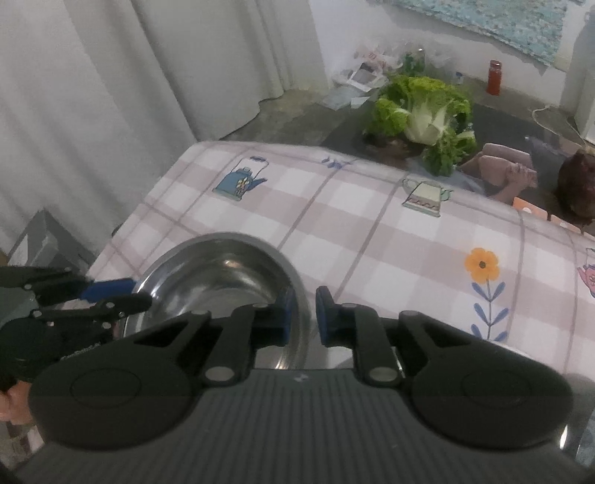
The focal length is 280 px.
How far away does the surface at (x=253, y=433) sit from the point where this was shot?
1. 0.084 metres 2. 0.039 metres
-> 2. 0.039 metres
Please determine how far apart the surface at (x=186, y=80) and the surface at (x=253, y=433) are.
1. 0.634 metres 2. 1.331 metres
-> 2. 1.331 metres
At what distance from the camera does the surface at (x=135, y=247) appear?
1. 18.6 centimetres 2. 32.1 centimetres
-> 2. 32.1 centimetres
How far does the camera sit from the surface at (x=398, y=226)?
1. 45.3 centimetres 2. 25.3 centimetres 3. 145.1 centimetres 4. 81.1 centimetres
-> 2. 25.3 centimetres
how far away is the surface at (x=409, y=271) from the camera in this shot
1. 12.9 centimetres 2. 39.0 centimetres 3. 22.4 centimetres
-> 3. 22.4 centimetres
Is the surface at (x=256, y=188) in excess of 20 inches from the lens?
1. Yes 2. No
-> 2. No
